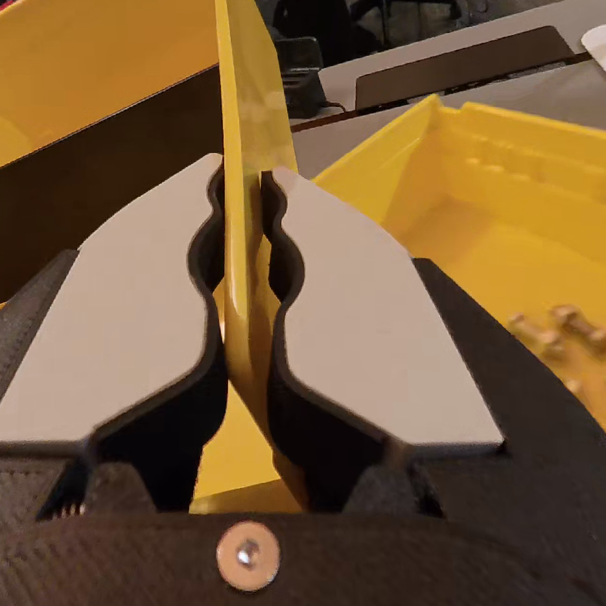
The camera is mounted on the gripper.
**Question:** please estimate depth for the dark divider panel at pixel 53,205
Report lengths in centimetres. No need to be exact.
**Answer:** 22

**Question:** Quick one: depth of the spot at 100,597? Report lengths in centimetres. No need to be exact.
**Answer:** 5

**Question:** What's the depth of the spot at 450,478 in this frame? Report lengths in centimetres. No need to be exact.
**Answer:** 7

